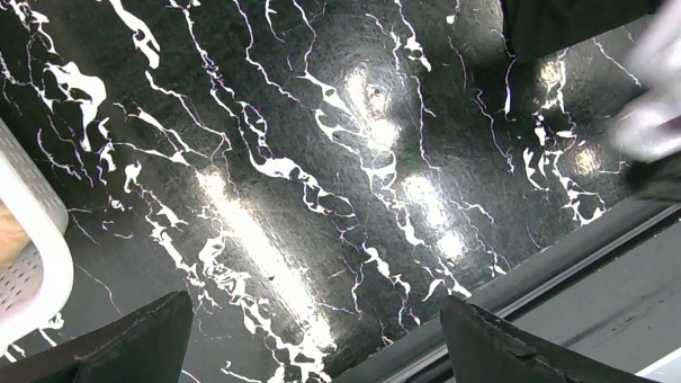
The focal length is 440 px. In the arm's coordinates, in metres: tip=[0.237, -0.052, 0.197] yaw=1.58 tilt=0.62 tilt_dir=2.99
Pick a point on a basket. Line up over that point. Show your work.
Basket: at (21, 296)
Going straight down, the gripper lands at: (291, 211)
Offset right in the image ≈ -0.149 m
Offset up in the image ≈ -0.030 m
Image right, in the arm's axes = (cos(yaw), sin(yaw)) = (cos(1.58), sin(1.58)) = (-0.009, 1.000)
Image up, in the arm's axes = (-sin(yaw), cos(yaw)) = (-1.000, -0.009)
Move = offset right × image right + offset up × image up = -0.149 × (-0.009, 1.000) + (-0.030) × (-1.000, -0.009) = (0.031, -0.149) m
New position = tip + move = (0.237, -0.052) + (0.031, -0.149) = (0.268, -0.201) m
Length of the move = √(0.031² + (-0.149)²) = 0.152 m
Lined up before moving (within 0.02 m)? 0.152 ≥ 0.02, so no
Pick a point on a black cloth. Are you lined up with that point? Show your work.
Black cloth: at (552, 11)
Going straight down, the gripper lands at: (291, 211)
Offset right in the image ≈ 0.174 m
Offset up in the image ≈ 0.139 m
Image right, in the arm's axes = (cos(yaw), sin(yaw)) = (cos(1.58), sin(1.58)) = (-0.009, 1.000)
Image up, in the arm's axes = (-sin(yaw), cos(yaw)) = (-1.000, -0.009)
Move = offset right × image right + offset up × image up = 0.174 × (-0.009, 1.000) + 0.139 × (-1.000, -0.009) = (-0.141, 0.173) m
New position = tip + move = (0.237, -0.052) + (-0.141, 0.173) = (0.096, 0.121) m
Length of the move = √((-0.141)² + 0.173²) = 0.223 m
Lined up (within 0.02 m)? 0.223 ≥ 0.02, so no
